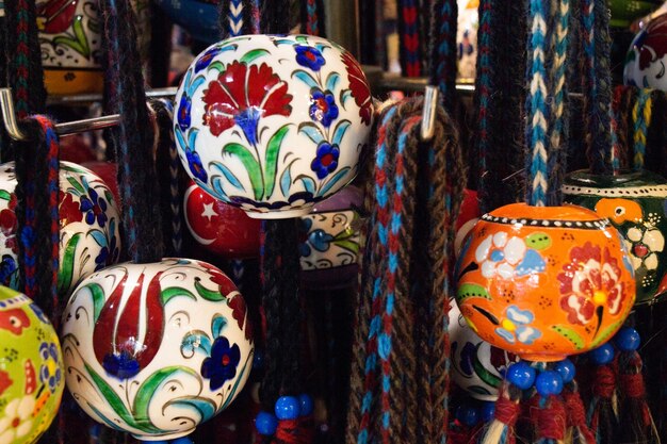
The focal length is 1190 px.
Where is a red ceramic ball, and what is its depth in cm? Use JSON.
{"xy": [221, 226], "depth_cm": 71.9}
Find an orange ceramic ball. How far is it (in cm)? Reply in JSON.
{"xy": [543, 280], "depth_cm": 57.9}
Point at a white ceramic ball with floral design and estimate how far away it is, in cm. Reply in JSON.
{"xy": [272, 122], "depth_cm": 59.0}
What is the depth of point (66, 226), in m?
0.645
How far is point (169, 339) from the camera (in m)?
0.597
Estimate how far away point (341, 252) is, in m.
0.756
